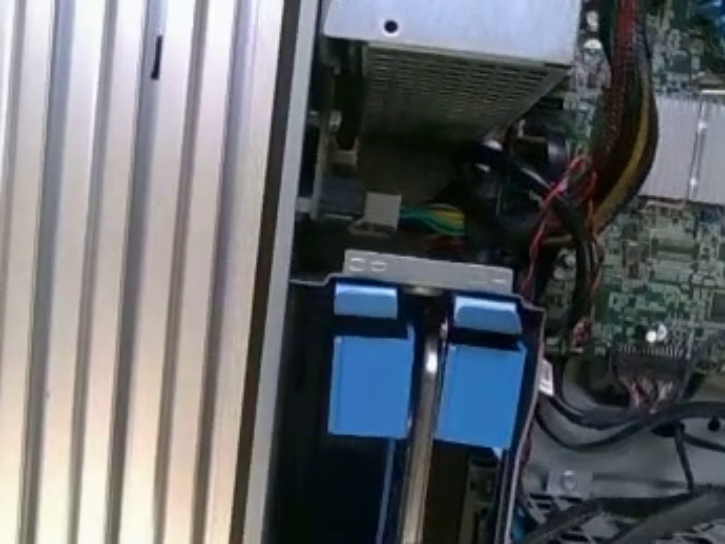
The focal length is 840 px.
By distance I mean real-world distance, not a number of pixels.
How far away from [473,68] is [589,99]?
0.495 ft

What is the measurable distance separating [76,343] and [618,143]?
24.2cm

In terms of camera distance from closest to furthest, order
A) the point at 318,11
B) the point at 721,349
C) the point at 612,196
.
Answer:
1. the point at 318,11
2. the point at 612,196
3. the point at 721,349

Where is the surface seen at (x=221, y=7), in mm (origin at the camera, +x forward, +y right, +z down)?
(374, -62, -115)

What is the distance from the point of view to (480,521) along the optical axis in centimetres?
22.2

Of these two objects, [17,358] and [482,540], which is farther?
[17,358]

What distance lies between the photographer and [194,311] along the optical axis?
37.3cm

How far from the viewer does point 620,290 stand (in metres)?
0.35

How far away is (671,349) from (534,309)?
6.43 inches

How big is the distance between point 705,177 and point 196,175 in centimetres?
21.6

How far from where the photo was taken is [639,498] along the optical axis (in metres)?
0.36

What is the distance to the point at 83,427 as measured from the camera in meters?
0.37

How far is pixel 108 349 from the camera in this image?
37.1cm

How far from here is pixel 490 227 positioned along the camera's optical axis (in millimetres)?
301

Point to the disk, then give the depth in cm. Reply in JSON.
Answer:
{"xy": [427, 444], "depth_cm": 22.3}

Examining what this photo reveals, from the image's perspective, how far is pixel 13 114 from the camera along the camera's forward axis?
36.9cm

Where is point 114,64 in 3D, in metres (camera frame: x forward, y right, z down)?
(0.372, -0.108, -0.090)

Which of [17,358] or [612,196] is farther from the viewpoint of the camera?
[17,358]
